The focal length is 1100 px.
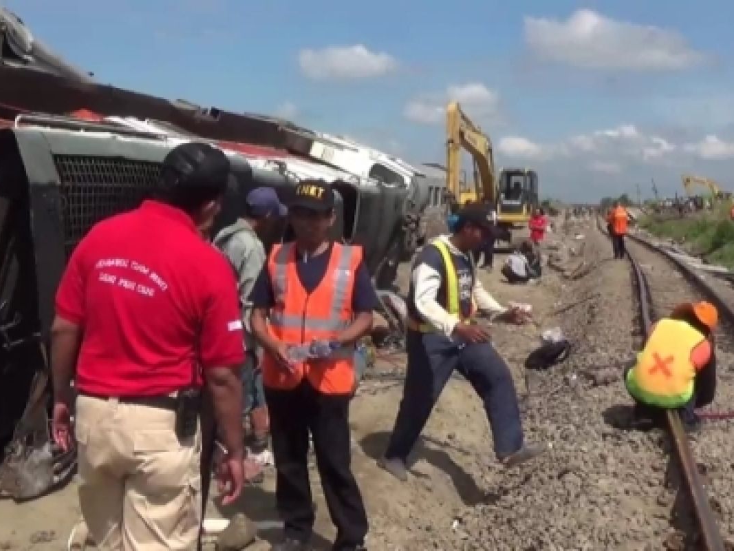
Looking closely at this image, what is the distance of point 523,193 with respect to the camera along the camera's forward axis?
115ft

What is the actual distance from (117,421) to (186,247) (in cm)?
60

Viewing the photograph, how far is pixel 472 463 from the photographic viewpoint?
26.7ft

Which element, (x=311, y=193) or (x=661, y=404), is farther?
(x=661, y=404)

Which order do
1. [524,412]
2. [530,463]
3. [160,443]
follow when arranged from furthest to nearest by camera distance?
1. [524,412]
2. [530,463]
3. [160,443]

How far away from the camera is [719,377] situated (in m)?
11.3

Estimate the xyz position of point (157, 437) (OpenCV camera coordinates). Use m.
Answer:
(-0.67, 0.52, 3.52)

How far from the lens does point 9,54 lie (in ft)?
37.6

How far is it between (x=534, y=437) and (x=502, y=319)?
2.35m

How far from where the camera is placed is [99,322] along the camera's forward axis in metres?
3.50

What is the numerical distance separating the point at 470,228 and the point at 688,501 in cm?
207

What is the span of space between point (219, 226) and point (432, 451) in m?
2.25

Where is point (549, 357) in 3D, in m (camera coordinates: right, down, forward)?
(1.99, 0.89, 12.02)

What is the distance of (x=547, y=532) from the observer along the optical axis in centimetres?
605

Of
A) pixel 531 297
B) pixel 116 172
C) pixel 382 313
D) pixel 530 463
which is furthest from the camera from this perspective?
pixel 531 297

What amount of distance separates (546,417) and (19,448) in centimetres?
495

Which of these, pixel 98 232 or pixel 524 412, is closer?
pixel 98 232

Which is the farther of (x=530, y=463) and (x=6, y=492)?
(x=530, y=463)

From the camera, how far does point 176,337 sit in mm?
3507

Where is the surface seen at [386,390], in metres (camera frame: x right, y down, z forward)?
(0.17, 0.99, 9.55)

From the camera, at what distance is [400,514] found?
661cm

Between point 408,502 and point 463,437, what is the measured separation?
2.00 m

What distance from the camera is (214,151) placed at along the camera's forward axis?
146 inches
